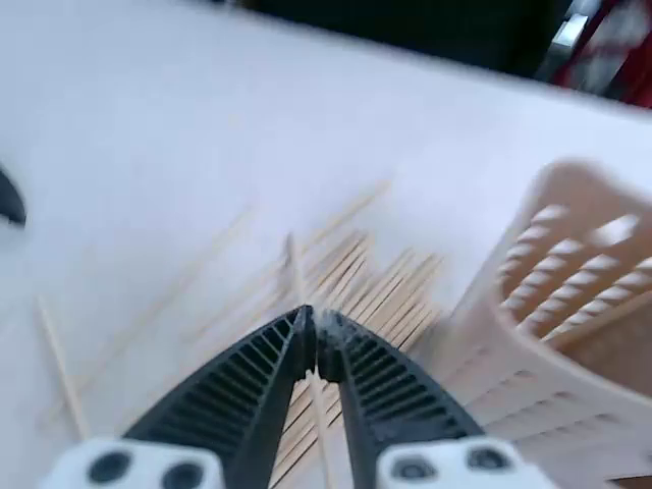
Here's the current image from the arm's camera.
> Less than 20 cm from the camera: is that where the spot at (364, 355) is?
yes
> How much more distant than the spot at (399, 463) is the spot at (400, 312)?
about 23.6 cm
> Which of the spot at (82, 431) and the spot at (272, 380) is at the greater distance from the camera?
the spot at (82, 431)
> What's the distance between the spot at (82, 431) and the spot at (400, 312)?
about 21.1 cm
